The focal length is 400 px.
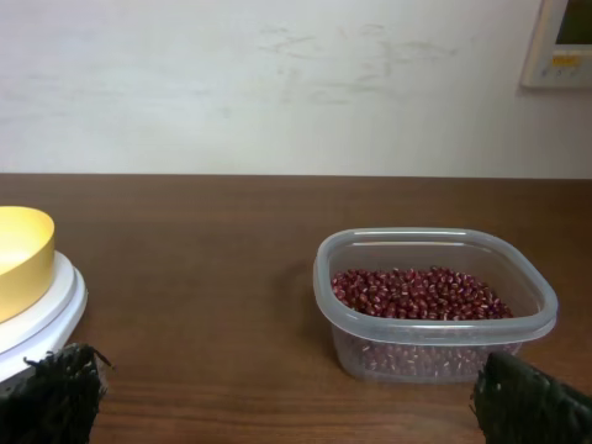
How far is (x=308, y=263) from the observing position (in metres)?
0.422

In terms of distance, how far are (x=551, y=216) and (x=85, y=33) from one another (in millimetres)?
662

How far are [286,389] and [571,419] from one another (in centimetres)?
24.4

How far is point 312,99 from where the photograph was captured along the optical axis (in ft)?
1.878

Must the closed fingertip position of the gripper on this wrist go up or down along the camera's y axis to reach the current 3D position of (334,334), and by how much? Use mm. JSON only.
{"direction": "down", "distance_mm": 44}

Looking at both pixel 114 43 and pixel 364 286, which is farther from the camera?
pixel 114 43

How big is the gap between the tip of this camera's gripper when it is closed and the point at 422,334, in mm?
169

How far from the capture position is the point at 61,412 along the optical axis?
80 millimetres

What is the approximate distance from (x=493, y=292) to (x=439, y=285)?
4.2 cm

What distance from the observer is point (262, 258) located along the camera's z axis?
430 millimetres

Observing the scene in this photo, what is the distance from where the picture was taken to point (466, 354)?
263mm

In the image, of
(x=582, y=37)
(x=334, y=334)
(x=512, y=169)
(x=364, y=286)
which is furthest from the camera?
(x=512, y=169)

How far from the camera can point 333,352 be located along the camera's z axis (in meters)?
0.318

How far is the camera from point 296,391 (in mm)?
286

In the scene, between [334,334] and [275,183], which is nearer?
[334,334]

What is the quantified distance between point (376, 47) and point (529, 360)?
0.418 m

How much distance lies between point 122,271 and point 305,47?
0.368 metres

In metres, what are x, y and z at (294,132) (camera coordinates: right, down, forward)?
(-0.003, -0.133, 0.597)

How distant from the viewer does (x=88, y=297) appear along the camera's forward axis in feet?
1.212

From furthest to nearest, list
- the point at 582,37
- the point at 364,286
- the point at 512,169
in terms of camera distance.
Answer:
1. the point at 512,169
2. the point at 582,37
3. the point at 364,286

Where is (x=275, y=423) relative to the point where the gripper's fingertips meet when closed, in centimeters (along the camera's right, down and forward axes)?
(-1.2, 9.9, 17.0)

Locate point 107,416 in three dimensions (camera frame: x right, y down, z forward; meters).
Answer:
(-0.126, 0.130, 0.266)

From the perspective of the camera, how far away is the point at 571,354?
0.320 meters

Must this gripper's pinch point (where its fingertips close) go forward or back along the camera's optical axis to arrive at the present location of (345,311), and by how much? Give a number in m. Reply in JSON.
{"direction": "forward", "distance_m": 0.160}

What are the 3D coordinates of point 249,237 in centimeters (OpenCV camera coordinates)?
(-5.4, 1.8, 46.5)

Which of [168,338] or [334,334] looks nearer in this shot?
[334,334]

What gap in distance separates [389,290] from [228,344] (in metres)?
0.135
